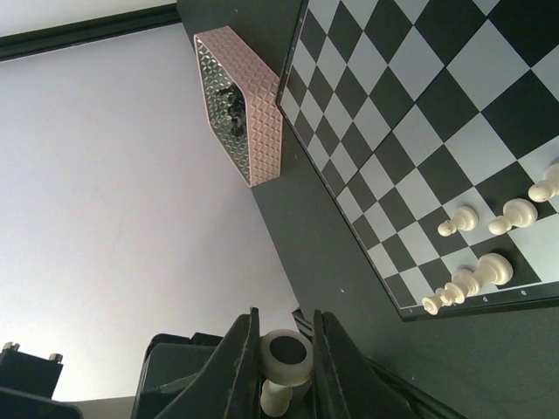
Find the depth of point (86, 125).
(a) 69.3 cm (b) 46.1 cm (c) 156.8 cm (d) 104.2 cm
(a)
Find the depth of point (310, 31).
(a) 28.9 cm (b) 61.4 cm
(a)
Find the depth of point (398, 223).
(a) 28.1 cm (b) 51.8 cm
(a)
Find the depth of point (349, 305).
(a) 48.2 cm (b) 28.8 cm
(a)
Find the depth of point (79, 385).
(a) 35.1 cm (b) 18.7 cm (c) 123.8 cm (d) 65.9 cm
(d)
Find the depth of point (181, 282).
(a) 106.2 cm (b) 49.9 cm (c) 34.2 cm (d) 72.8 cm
(d)
